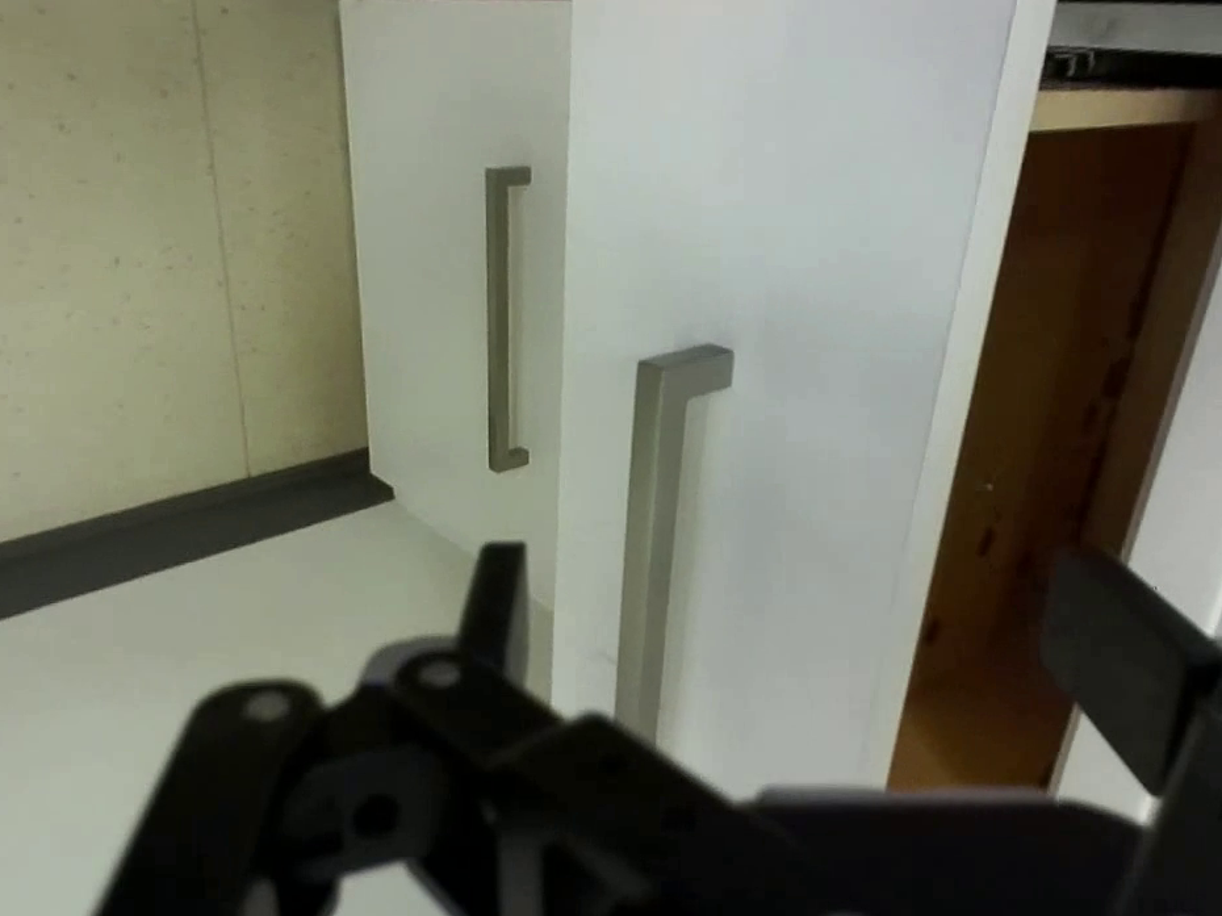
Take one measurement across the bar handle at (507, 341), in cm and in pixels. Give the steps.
True size ≈ 24.6 cm
Edges: (507, 167), (507, 471)
Size in pixels = 471 - 167 = 304 px
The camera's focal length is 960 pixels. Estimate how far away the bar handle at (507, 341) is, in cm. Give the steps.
Depth = focal length * true size / size in pixels = 960 * 24.6 / 304 = 77.7 cm
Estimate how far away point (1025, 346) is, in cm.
47.6
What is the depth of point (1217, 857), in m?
0.078
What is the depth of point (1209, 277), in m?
0.378
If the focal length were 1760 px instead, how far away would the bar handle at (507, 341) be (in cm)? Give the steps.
Depth = focal length * true size / size in pixels = 1760 * 24.6 / 304 = 142.4 cm
